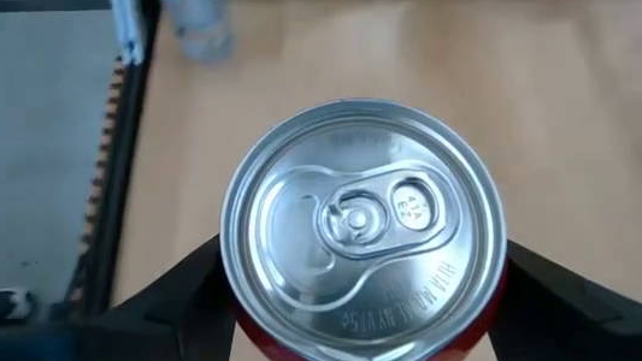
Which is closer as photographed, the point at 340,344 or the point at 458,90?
the point at 340,344

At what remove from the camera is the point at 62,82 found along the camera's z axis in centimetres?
116.9

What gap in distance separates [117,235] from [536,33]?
1.610 ft

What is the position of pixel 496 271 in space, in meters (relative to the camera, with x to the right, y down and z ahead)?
(0.035, 0.018, 0.077)

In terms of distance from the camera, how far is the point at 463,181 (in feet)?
0.275

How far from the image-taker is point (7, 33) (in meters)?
1.239

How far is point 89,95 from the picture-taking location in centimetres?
115.3

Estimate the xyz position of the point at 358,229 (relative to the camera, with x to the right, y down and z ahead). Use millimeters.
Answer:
(8, 10, 80)

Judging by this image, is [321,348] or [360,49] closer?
[321,348]

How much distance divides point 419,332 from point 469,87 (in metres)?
0.390

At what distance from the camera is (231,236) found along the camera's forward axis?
0.265 feet

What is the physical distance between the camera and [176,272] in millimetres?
78

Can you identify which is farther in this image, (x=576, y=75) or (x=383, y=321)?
(x=576, y=75)

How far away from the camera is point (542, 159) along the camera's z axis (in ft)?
1.245

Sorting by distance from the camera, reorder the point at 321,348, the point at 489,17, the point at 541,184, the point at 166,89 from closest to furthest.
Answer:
the point at 321,348 → the point at 541,184 → the point at 166,89 → the point at 489,17

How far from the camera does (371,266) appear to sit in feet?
0.254

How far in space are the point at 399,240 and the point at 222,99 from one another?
36.3 centimetres

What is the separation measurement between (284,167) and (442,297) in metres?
0.042

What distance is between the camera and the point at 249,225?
81 mm

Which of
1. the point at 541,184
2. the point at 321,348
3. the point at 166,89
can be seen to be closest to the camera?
the point at 321,348

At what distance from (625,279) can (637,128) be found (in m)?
0.163

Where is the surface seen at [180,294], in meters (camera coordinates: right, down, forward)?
(-0.026, 0.021, 0.070)
